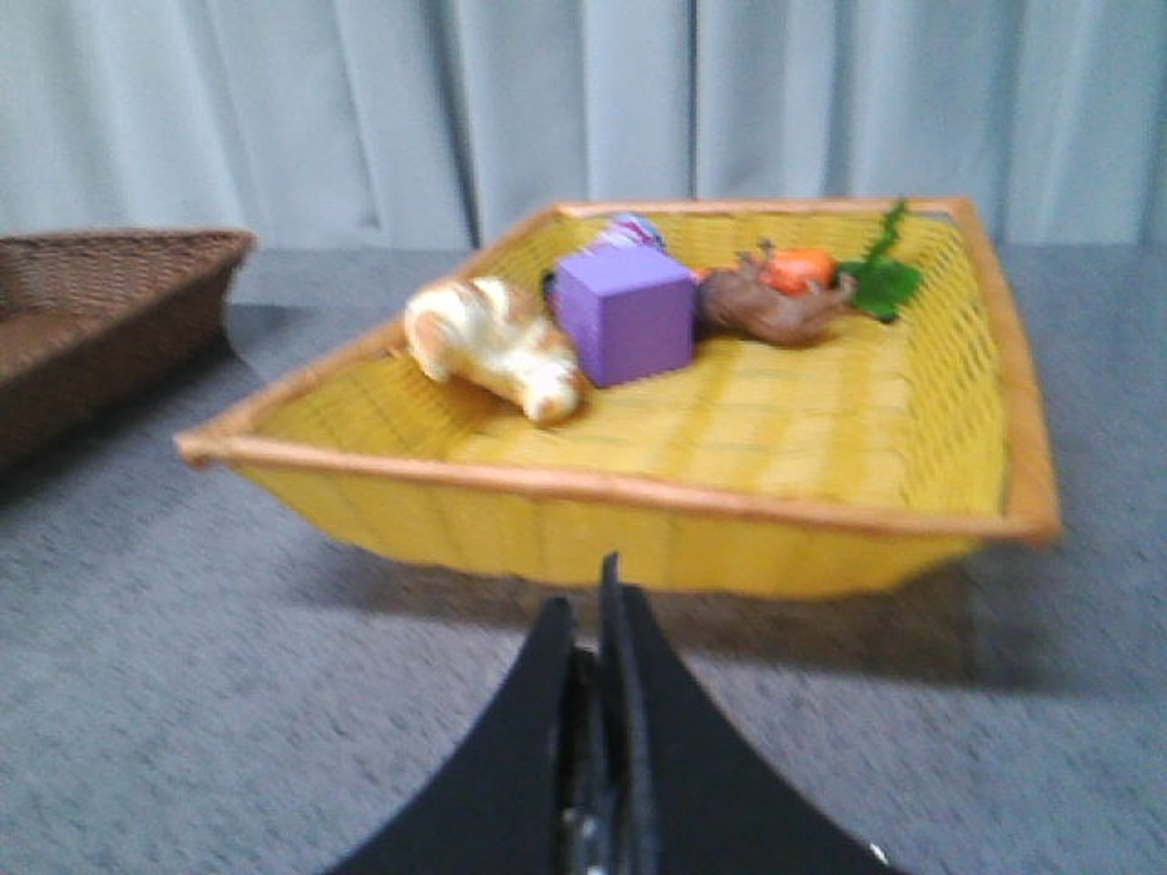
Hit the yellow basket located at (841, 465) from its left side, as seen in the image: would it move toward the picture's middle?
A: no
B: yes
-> A
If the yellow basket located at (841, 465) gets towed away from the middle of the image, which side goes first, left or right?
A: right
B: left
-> A
